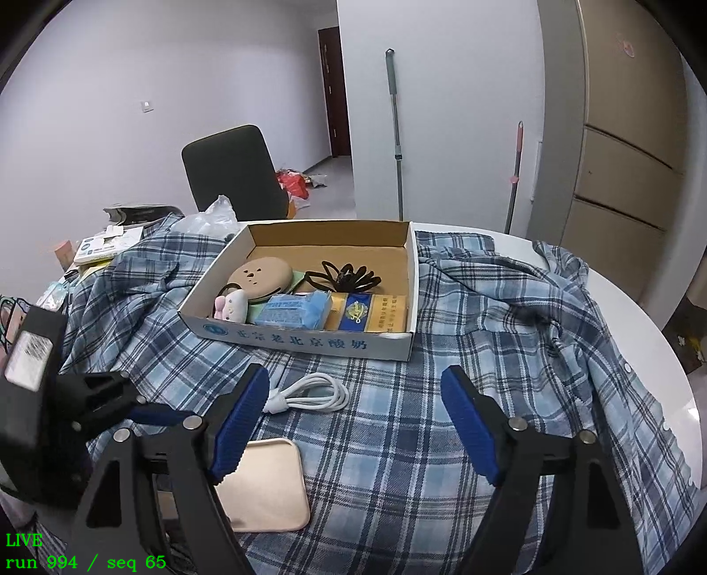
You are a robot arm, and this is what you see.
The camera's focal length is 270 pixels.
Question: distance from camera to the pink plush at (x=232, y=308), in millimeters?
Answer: About 255 mm.

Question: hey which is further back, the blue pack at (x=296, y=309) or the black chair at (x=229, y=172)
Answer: The black chair.

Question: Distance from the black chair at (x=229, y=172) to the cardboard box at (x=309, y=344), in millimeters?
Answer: About 992 mm.

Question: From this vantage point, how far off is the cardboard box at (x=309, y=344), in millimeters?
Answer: About 237 mm.

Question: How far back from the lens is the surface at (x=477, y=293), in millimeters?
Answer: About 290 mm.

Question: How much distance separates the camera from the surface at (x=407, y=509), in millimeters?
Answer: About 139 mm.

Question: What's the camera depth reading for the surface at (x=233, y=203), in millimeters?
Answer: About 1034 mm.

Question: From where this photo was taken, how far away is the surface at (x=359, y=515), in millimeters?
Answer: About 138 mm.

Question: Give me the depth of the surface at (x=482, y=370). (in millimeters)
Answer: About 212 mm.

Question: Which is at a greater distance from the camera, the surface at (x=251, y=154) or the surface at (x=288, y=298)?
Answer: The surface at (x=251, y=154).

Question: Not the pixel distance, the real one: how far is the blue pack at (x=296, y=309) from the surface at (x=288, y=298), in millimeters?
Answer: About 18 mm.

